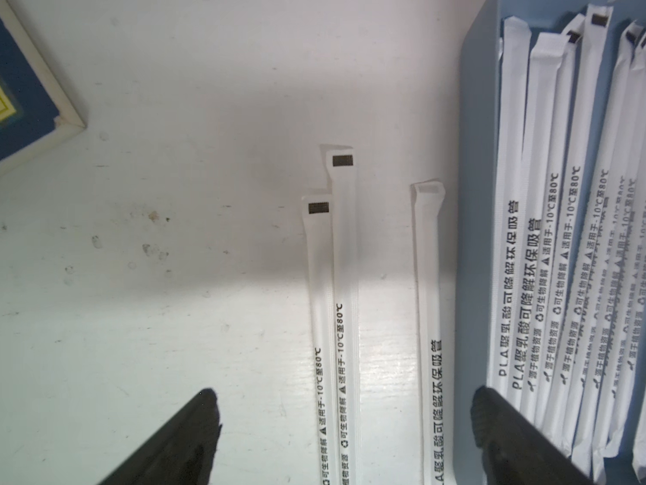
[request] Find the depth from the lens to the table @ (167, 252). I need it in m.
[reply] 0.147 meters.
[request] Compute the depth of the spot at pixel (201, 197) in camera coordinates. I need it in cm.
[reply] 14.5 centimeters.
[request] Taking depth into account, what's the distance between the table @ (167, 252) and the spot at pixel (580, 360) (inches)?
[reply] 8.9 inches.
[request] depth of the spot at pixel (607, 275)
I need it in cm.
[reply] 14.6 centimeters.
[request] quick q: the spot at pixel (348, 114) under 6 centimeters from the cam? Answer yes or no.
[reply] No.
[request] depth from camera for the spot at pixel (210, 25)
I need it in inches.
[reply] 5.3 inches.
